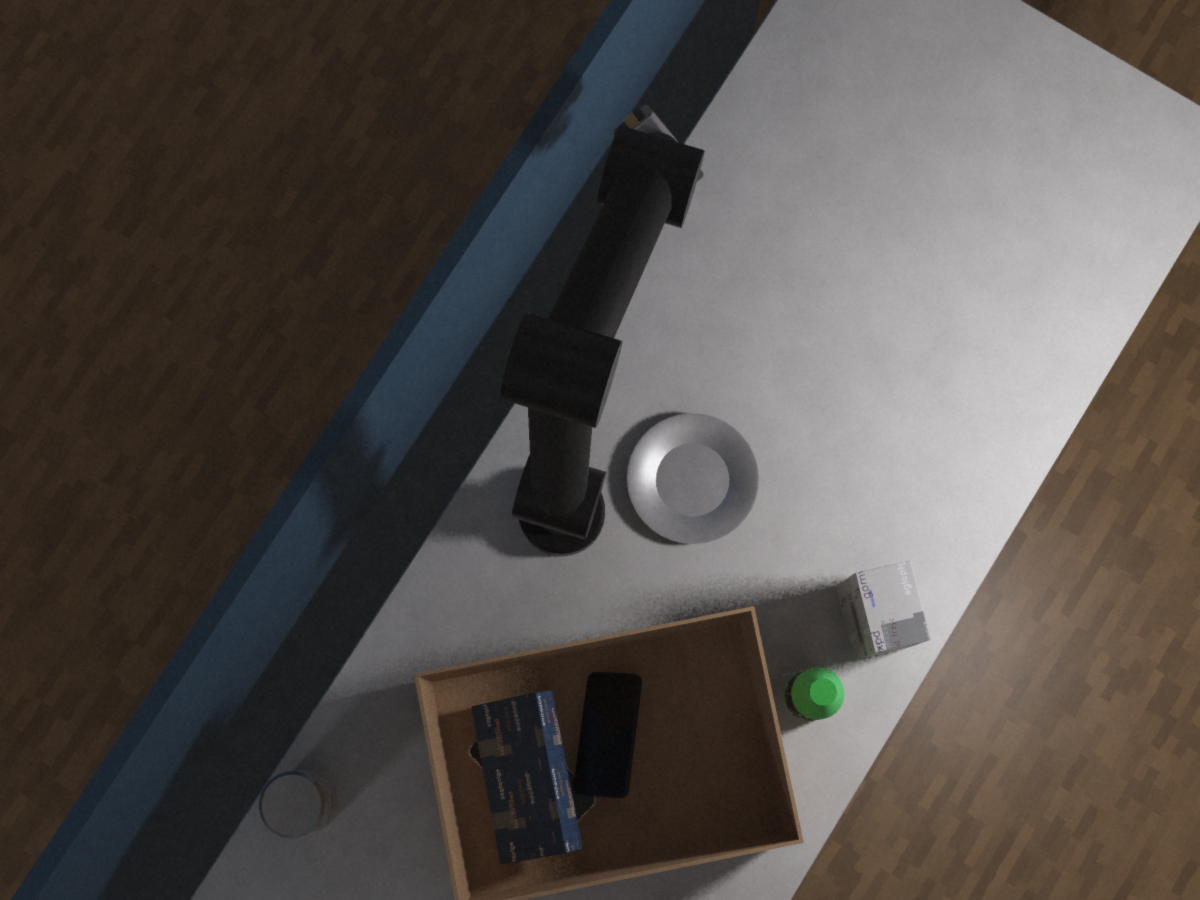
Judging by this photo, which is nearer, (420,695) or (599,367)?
(599,367)

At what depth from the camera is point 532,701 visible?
215.4 centimetres

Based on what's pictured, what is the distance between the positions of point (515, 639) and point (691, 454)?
1.002 ft

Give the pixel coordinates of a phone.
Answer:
(607, 735)

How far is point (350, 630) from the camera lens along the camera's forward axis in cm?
272.3

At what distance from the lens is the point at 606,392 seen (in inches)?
63.43

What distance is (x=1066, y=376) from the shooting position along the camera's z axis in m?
2.292

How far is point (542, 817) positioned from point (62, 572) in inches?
43.75

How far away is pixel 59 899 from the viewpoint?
6.490ft

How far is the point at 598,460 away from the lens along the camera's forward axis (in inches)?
89.57

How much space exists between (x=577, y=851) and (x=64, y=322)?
1.312m

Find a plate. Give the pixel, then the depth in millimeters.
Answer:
[692,478], 2267 millimeters

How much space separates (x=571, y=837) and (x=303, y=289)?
3.857ft

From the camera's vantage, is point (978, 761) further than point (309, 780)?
Yes

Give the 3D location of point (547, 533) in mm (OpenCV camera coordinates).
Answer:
(-62, 98, 2226)

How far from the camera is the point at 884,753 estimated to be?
2.872 metres

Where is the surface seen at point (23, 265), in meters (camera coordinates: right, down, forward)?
(-0.913, -0.292, 2.992)

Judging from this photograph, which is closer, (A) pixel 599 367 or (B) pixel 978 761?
(A) pixel 599 367

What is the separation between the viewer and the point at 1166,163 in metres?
2.334
